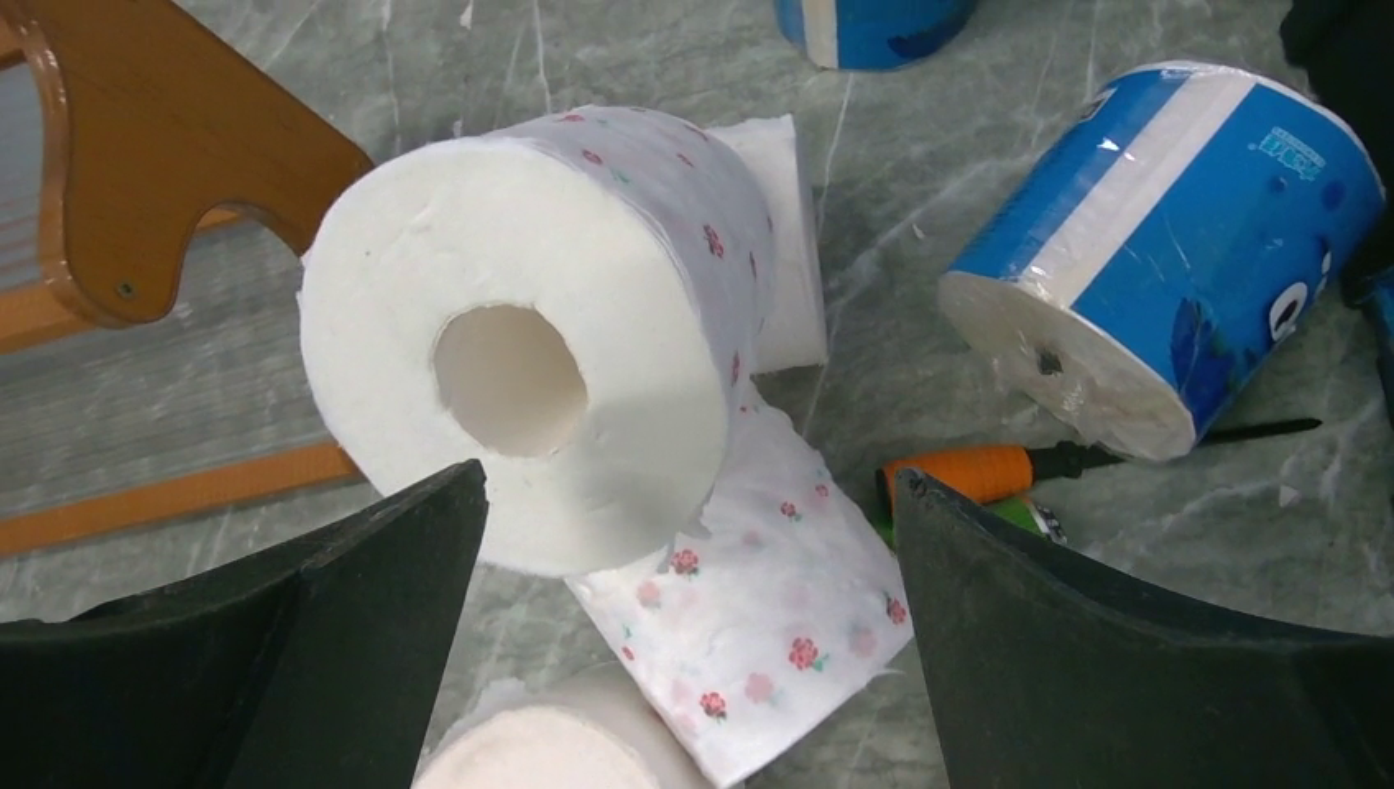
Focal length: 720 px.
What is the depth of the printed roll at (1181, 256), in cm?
24.2
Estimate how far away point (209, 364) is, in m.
0.425
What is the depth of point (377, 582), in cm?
10.4
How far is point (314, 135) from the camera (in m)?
0.371
